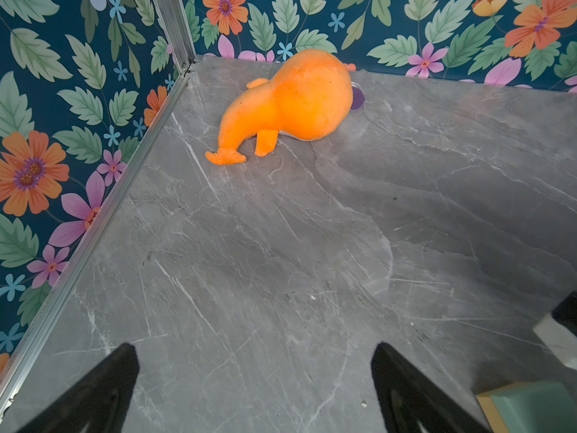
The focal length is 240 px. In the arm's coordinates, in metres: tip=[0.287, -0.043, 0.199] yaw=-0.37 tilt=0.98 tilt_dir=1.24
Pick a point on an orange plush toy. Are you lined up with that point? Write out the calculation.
Orange plush toy: pixel (300, 104)
Where the gripper would land if lowered straight down: (269, 360)
Error right in the picture: about 0.049 m
Error up in the picture: about 0.277 m
Picture right, in the arm's axes = (cos(yaw), sin(yaw)) = (cos(-0.37), sin(-0.37)) = (0.932, -0.362)
Picture up, in the arm's axes = (-sin(yaw), cos(yaw)) = (0.362, 0.932)
Move = error right * picture right + error up * picture up = 0.049 * (0.932, -0.362) + 0.277 * (0.362, 0.932) = (0.146, 0.240) m
Goal = tip + move = (0.287, -0.043) + (0.146, 0.240) = (0.433, 0.197) m
Distance to move = sqrt(0.146^2 + 0.240^2) = 0.281 m
Lined up (within 0.02 m)? 0.281 >= 0.02, so no
